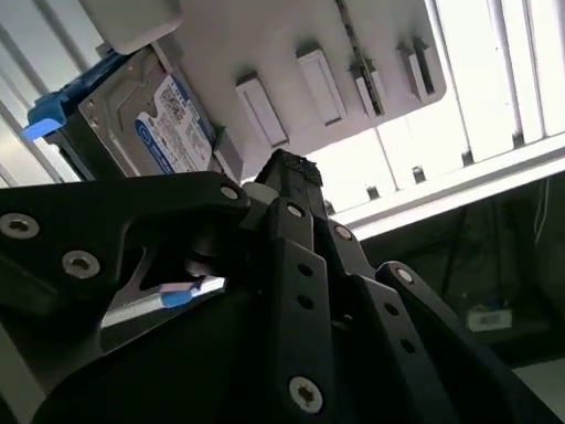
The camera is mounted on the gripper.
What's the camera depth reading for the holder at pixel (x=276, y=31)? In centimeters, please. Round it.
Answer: 29 cm
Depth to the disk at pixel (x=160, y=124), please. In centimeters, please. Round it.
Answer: 24 cm
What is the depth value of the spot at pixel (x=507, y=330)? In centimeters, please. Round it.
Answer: 161 cm
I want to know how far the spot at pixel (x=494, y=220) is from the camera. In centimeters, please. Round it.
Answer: 137 cm
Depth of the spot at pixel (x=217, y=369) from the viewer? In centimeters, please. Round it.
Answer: 7 cm
